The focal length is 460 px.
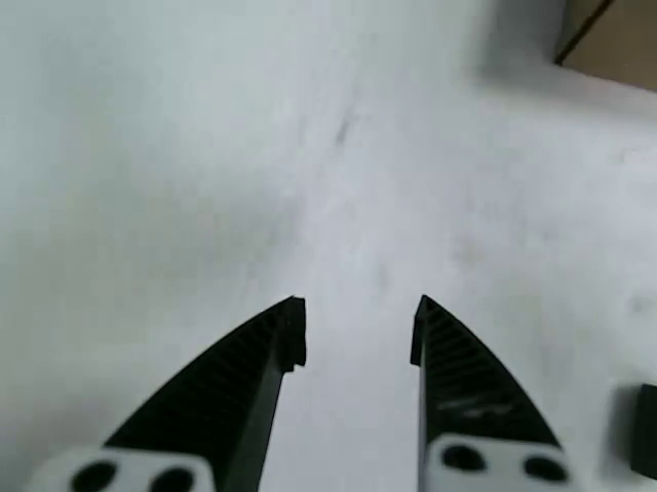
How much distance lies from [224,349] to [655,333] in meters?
0.181

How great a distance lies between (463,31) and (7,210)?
0.736ft

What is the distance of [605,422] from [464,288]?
0.076 meters

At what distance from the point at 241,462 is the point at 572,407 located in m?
0.157

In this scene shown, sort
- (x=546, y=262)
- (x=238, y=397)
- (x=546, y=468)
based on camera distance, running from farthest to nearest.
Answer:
(x=546, y=262) → (x=238, y=397) → (x=546, y=468)

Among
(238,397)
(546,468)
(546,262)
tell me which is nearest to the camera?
(546,468)

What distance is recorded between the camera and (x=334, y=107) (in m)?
0.214

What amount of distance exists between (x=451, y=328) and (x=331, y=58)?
152 mm

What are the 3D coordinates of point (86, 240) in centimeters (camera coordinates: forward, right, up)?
(20.3, -10.6, 0.3)

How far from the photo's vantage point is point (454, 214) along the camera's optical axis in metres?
0.203

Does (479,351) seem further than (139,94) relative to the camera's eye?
No

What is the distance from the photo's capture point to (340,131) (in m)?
0.211

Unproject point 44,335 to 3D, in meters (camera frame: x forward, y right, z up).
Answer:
(0.196, -0.120, -0.037)

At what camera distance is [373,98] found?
214 millimetres

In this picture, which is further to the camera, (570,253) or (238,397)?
(570,253)

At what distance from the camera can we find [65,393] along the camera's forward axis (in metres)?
0.191

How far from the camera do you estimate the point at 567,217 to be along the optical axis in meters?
0.202

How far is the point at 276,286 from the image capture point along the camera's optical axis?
0.198 metres

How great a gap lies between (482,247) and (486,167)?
0.037 m

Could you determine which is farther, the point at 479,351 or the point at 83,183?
the point at 83,183

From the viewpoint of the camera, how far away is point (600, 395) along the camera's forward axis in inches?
7.42

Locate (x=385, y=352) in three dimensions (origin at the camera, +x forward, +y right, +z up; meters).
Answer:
(0.193, 0.023, -0.044)

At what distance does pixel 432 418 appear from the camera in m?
0.086
